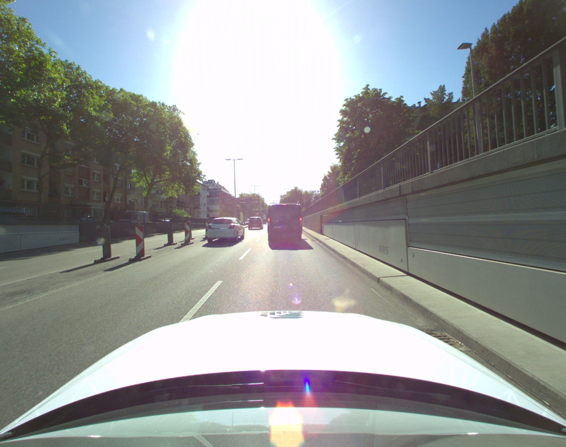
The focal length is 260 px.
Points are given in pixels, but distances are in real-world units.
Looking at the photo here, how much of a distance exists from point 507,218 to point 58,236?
21186 mm

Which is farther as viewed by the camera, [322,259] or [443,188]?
[322,259]

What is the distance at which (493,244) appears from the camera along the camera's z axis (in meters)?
3.45

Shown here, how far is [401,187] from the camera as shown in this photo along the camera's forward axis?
18.7ft

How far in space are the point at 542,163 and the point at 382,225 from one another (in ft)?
14.2

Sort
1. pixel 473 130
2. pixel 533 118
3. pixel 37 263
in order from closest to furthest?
pixel 533 118 < pixel 473 130 < pixel 37 263

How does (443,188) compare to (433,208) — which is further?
(433,208)

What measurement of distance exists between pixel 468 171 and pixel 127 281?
275 inches

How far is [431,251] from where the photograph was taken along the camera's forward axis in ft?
15.8

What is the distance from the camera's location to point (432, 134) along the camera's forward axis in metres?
5.05

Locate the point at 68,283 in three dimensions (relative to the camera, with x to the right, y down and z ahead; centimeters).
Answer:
(-490, 134, 590)

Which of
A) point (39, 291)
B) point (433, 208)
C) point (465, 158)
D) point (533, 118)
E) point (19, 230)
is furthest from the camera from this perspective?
point (19, 230)

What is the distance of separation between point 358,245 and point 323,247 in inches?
107

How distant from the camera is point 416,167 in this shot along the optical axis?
565cm

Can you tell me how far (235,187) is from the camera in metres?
32.4

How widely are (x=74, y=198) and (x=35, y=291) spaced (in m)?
36.7

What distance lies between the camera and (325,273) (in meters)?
6.77

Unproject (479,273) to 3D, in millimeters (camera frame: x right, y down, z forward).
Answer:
(2722, 675, 3684)

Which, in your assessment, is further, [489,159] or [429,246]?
[429,246]

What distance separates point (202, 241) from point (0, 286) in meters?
9.58

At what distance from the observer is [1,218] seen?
12.9 m

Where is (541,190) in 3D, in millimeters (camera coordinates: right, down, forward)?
(2742, -349, 2785)

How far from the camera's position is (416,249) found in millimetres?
5362
